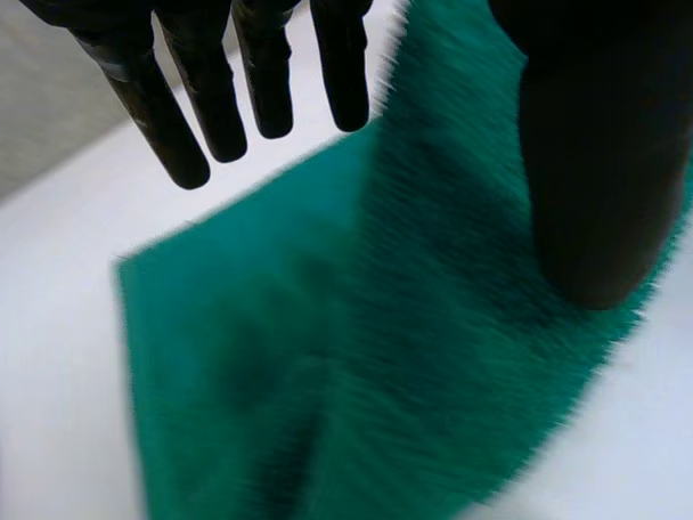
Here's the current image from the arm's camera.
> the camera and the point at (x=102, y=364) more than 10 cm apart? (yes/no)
Yes
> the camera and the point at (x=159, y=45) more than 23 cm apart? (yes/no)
Yes
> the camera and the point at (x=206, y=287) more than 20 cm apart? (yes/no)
Yes
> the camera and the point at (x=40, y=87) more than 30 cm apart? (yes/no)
Yes
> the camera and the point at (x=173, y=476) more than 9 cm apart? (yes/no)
Yes
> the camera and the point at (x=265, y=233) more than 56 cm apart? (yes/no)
No
